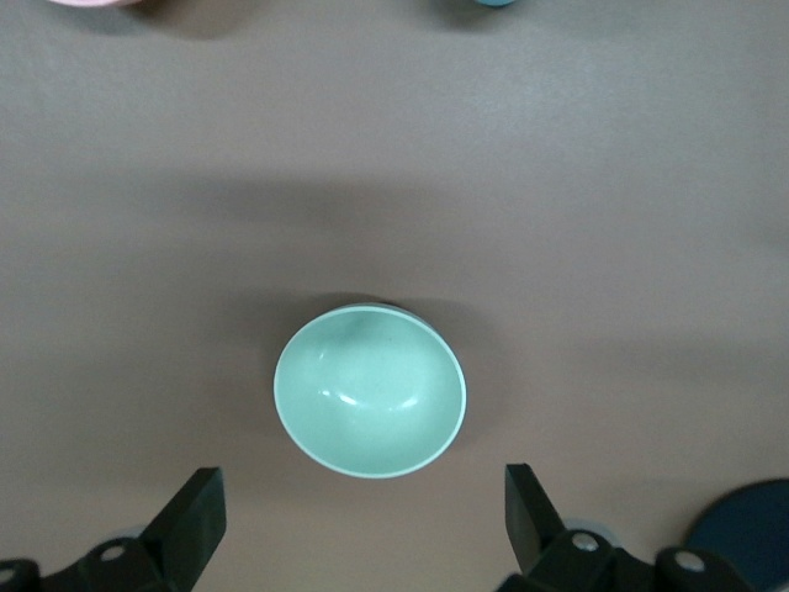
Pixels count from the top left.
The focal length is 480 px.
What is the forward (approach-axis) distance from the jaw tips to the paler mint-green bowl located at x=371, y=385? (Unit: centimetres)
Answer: The forward offset of the paler mint-green bowl located at x=371, y=385 from the gripper's fingertips along the gripper's pointing direction is 22cm.
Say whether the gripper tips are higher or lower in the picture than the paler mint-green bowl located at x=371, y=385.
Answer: The gripper tips are lower in the picture.
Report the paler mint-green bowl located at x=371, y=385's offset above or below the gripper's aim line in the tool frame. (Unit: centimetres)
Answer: The up/down offset of the paler mint-green bowl located at x=371, y=385 from the tool axis, in the tool frame, is 4cm down.
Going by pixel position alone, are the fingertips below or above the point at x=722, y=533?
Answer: The fingertips appear above the point at x=722, y=533 in the image.
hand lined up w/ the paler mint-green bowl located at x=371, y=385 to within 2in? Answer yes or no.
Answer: Yes
